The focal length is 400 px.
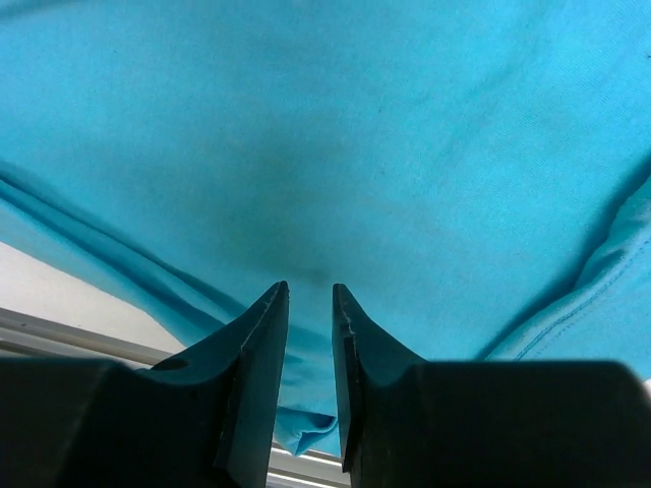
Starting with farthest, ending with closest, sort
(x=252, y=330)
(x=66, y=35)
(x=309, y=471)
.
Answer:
(x=309, y=471) > (x=66, y=35) > (x=252, y=330)

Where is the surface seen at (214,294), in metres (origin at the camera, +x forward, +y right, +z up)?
(0.179, -0.050, -0.020)

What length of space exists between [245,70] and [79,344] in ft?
0.557

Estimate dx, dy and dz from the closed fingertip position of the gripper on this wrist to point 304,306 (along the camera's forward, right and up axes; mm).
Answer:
(30, -3, -9)

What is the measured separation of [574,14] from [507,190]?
0.056 m

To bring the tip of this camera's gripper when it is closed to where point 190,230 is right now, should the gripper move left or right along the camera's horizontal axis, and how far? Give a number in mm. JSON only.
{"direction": "left", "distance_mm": 48}

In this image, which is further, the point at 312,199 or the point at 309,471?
the point at 309,471

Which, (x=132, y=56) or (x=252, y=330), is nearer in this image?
(x=252, y=330)

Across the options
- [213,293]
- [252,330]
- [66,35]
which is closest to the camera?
[252,330]

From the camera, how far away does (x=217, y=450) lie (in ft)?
0.210

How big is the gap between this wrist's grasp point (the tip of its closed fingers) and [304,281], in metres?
0.023

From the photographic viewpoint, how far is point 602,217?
0.484 ft

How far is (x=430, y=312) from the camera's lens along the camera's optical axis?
17.7cm

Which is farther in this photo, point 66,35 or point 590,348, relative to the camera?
point 590,348

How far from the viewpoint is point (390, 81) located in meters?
0.127

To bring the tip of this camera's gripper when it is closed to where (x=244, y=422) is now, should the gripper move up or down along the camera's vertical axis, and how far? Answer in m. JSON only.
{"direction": "down", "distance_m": 0.018}

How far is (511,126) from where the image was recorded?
13.2cm

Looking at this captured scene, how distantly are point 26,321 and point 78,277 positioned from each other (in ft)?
0.170

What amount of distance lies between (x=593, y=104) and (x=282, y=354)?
136 millimetres

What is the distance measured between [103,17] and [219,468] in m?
0.131

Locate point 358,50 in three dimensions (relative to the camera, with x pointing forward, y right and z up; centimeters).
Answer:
(12.2, 1.0, 6.2)

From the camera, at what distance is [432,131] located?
13.4cm

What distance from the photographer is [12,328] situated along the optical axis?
203 mm

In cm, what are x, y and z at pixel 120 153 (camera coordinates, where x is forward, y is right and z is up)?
(14.4, -7.5, 3.5)

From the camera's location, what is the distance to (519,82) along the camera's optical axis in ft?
0.407

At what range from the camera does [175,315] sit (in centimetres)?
17.9
